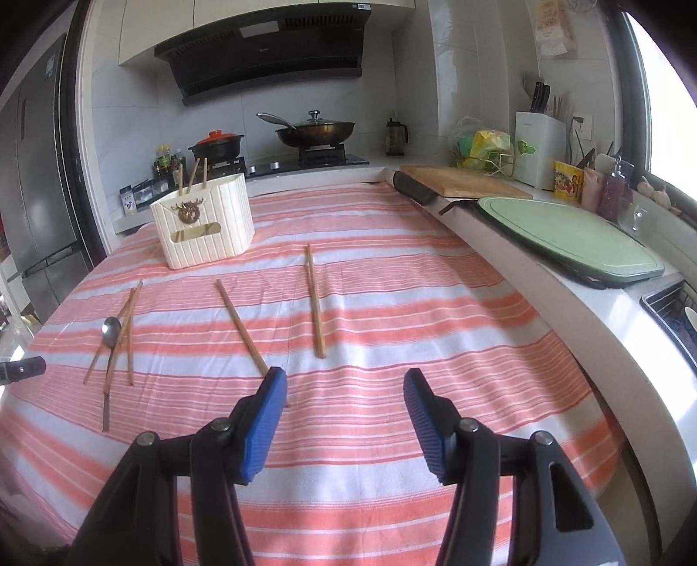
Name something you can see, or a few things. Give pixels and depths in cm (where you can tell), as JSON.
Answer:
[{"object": "metal spoon", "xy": [111, 327]}, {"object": "wok", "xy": [314, 130], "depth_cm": 82.9}, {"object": "cream utensil holder", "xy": [204, 224], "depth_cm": 37.7}, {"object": "wooden board", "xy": [461, 185], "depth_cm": 44.3}]

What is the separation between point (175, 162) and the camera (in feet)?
3.362

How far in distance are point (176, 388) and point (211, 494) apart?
8.05 inches

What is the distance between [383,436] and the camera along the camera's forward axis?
16.6 centimetres

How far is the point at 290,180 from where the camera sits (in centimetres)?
76.1

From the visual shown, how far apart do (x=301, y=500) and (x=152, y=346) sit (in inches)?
9.45

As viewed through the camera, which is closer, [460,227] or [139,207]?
[460,227]

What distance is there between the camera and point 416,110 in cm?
90.4

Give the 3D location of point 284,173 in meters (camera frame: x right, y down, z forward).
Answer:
(-0.203, -0.436, 0.824)

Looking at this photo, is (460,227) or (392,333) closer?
(392,333)

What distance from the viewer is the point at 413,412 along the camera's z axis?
0.323 feet

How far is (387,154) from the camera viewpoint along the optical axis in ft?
3.782

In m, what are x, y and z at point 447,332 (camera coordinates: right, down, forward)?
(0.099, 0.031, 0.243)

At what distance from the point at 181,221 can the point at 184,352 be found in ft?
0.781

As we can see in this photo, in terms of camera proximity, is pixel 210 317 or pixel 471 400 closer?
pixel 471 400

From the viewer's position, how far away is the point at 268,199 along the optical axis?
0.732 meters

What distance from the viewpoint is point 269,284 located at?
0.338 meters

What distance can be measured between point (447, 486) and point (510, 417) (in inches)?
2.87
